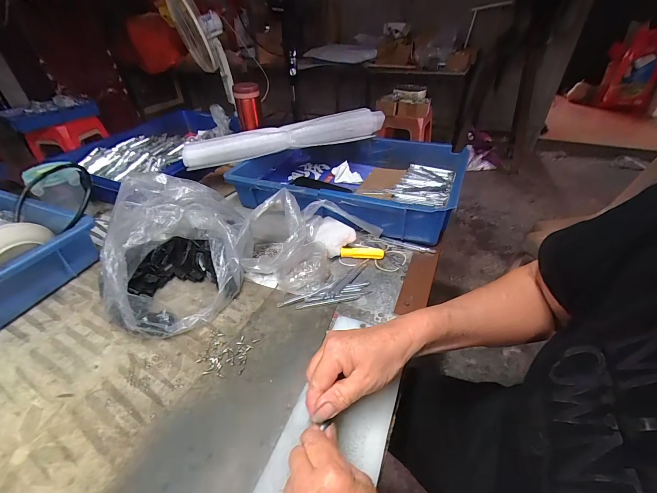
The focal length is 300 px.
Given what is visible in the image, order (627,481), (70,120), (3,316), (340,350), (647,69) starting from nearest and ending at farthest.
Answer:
(627,481)
(340,350)
(3,316)
(70,120)
(647,69)

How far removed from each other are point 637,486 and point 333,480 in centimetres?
16.5

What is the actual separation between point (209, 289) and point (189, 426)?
0.19 m

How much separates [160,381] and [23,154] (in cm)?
187.5

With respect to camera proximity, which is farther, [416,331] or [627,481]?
[416,331]

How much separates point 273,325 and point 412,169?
46.1 centimetres

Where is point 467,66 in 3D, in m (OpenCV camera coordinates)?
(0.678, -0.881, 1.472)

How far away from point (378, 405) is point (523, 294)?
18.7 centimetres

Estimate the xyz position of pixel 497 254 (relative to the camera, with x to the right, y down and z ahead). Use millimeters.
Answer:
(748, 34, 1332)

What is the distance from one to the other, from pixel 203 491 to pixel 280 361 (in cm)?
13.3

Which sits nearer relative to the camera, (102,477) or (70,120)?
(102,477)

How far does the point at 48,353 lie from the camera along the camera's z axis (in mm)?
369

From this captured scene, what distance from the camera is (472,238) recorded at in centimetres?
143.1

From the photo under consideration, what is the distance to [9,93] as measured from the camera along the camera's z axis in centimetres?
157.4

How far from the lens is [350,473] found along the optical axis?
212 millimetres

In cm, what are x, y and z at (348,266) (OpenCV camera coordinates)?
(3.1, 3.2, 47.5)

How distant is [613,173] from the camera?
1.66 m

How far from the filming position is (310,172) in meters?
0.71

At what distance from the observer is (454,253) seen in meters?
1.38

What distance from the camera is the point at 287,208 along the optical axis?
45.9cm

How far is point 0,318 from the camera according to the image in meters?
0.40

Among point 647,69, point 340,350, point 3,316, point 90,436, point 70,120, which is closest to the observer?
point 340,350
